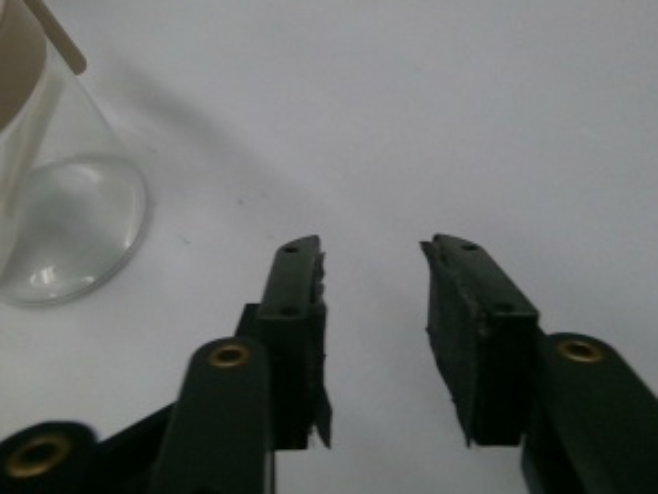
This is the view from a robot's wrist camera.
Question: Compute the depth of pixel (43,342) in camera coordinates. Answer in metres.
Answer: 0.180 m

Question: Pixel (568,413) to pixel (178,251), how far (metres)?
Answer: 0.161 m

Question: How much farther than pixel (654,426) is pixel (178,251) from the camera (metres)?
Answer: 0.136 m

